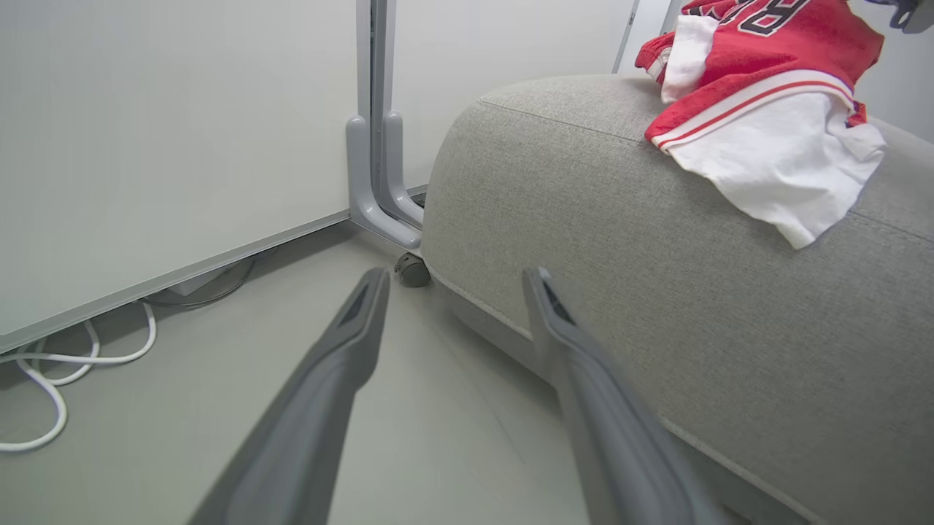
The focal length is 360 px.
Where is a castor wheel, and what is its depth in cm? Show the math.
Location: (410, 267)
Opposite edges: (403, 255), (420, 287)
Apparent size = √((420 - 403)² + (287 - 255)²) = 36 px
True size ≈ 6.0 cm
Depth = focal length × true size / apparent size = 360 × 6.0 / 36 = 60.0 cm
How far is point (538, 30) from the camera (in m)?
0.845
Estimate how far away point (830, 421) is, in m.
0.225
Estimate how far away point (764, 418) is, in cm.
25.2
